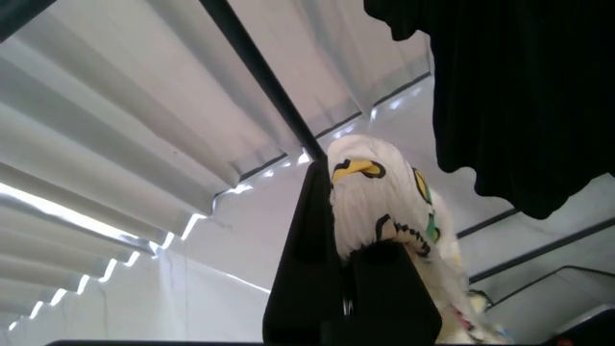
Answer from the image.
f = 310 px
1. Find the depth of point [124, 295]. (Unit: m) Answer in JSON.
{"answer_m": 1.592}
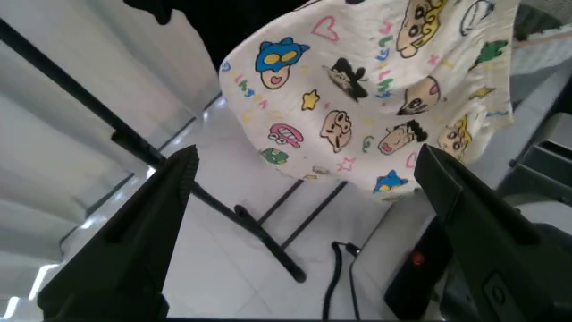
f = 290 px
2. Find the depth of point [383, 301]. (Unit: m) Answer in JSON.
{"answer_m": 0.701}
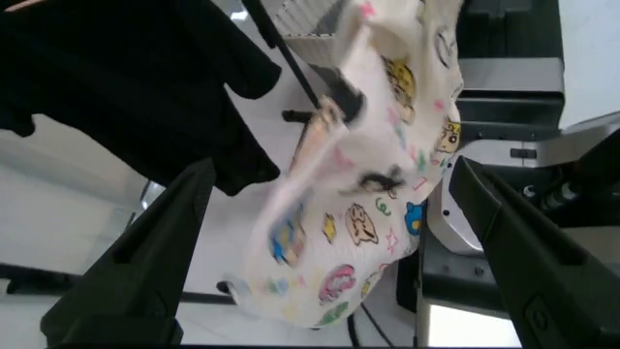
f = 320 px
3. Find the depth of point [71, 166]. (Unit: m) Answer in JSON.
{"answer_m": 1.228}
